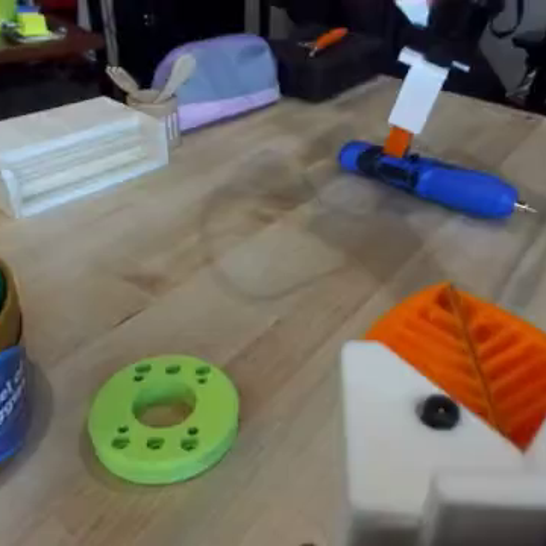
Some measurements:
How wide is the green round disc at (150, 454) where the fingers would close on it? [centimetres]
8.7 cm or so.
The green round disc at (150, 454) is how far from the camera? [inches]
The depth is 12.1 in.
